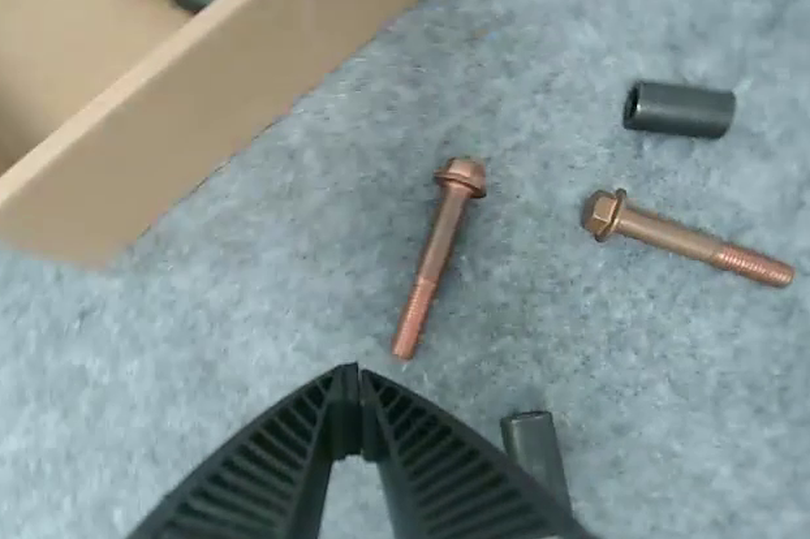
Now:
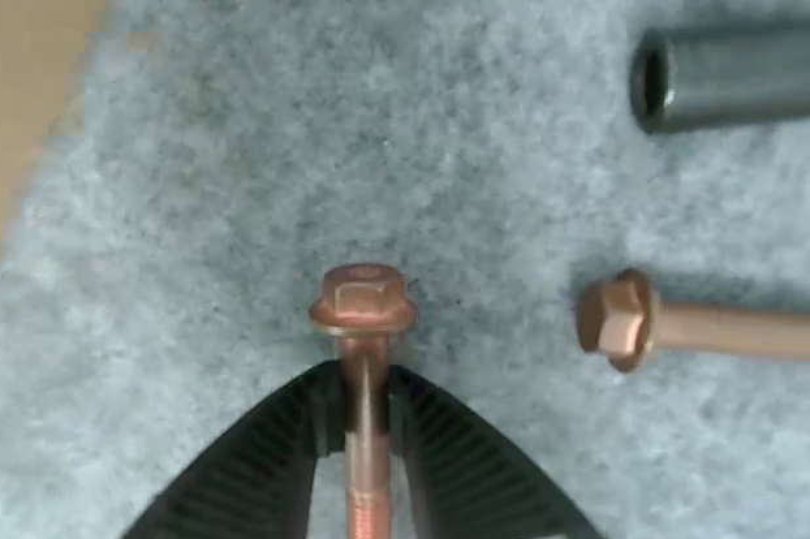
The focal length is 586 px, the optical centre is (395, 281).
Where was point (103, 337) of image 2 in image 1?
[316, 178]
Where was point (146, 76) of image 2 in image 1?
[389, 60]
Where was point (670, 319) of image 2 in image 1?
[632, 213]
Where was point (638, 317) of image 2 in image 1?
[615, 201]
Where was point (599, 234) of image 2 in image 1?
[600, 180]
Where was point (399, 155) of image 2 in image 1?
[502, 120]
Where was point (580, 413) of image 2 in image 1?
[575, 279]
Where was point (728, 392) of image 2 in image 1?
[664, 285]
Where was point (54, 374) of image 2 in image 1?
[280, 192]
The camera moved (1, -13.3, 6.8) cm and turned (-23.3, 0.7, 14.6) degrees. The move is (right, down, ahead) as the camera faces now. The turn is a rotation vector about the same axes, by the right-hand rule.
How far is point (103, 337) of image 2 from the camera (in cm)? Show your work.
Same point in image 1: (316, 178)
Lens distortion: small
Corrected for the turn = (316, 178) rotated by (23.3, -0.7, -14.6) degrees = (233, -70)
Shift in y = -70 - 337 = -407 px
Pixels from centre = -70 - 281 = -351 px
Depth = (focal length × move down - pixels from centre × move ahead) / shift = (586 × (-13.3) - (-351) × 6.8) / (-407) = (-7793.8 - (-2386.8)) / (-407) = -5407 / (-407) = 13.3 cm
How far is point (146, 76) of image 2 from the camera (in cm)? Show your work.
Same point in image 1: (389, 60)
Lens distortion: small
Corrected for the turn = (389, 60) rotated by (23.3, -0.7, -14.6) degrees = (270, -267)
Shift in y = -267 - 76 = -343 px
Pixels from centre = -267 - 281 = -548 px
Depth = (focal length × move down - pixels from centre × move ahead) / shift = (586 × (-13.3) - (-548) × 6.8) / (-343) = (-7793.8 - (-3726.4)) / (-343) = -4067.4 / (-343) = 11.9 cm
